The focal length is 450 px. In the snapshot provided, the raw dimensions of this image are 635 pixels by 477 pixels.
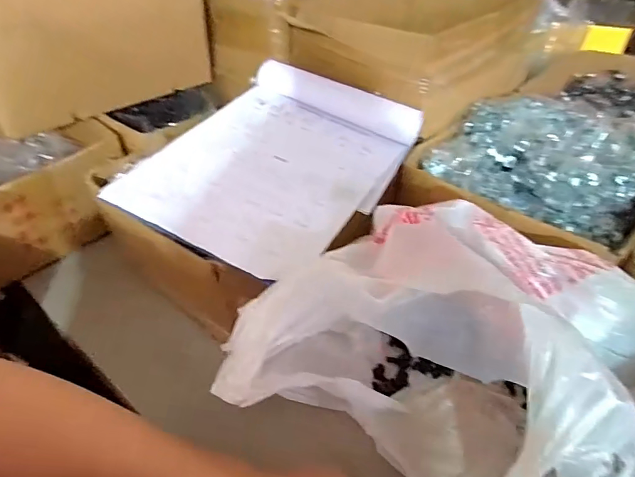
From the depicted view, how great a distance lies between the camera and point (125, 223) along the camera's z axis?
1.672 feet

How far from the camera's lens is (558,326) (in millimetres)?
274

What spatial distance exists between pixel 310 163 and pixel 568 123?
0.368 meters

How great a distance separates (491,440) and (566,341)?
0.590ft

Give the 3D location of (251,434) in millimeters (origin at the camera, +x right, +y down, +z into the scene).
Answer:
(-71, 212, 477)

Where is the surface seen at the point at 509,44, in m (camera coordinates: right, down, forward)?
(0.272, -0.272, 0.654)

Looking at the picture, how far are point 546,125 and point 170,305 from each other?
52.9 centimetres

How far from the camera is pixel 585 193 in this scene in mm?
491

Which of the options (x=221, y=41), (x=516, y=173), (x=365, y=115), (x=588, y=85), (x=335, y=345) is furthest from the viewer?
(x=588, y=85)

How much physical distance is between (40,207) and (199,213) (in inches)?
9.68

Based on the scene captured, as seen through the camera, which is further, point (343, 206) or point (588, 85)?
point (588, 85)

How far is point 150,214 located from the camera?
41.7cm

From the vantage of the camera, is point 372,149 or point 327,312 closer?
point 327,312

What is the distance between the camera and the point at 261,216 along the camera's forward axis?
1.435ft

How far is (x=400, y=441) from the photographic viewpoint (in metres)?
0.384

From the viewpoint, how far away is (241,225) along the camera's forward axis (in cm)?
42.6

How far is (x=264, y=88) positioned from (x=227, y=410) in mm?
408

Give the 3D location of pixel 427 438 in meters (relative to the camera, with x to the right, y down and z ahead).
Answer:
(0.099, 0.180, 0.394)

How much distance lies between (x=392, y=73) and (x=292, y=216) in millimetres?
247

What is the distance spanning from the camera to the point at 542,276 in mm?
396

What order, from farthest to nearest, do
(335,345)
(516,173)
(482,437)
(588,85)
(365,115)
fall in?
(588,85), (365,115), (516,173), (335,345), (482,437)

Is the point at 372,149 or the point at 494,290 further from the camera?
the point at 372,149

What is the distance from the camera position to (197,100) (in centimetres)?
78.4
